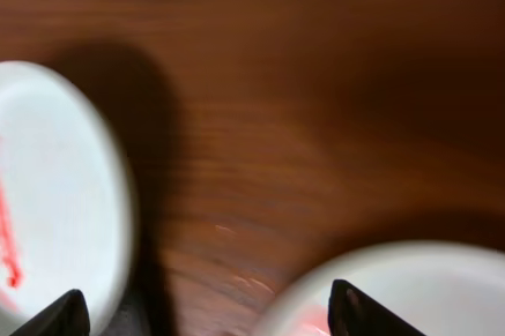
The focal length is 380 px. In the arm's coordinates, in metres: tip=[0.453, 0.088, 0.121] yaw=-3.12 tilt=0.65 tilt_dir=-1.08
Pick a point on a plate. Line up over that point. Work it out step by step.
Plate: at (28, 202)
Where the gripper would land: (272, 269)
Gap right in the image ≈ -0.159 m
Gap up in the image ≈ 0.040 m
Image right, in the arm's axes = (cos(yaw), sin(yaw)) = (cos(-3.12), sin(-3.12)) = (-1.000, -0.022)
Image up, in the arm's axes = (-sin(yaw), cos(yaw)) = (0.022, -1.000)
Move = gap right × image right + gap up × image up = -0.159 × (-1.000, -0.022) + 0.040 × (0.022, -1.000) = (0.160, -0.037) m
Goal = tip + move = (0.453, 0.088) + (0.160, -0.037) = (0.613, 0.051) m
Distance to move = √(0.160² + (-0.037)²) = 0.164 m
Lined up before moving (within 0.02 m)? 0.164 ≥ 0.02, so no
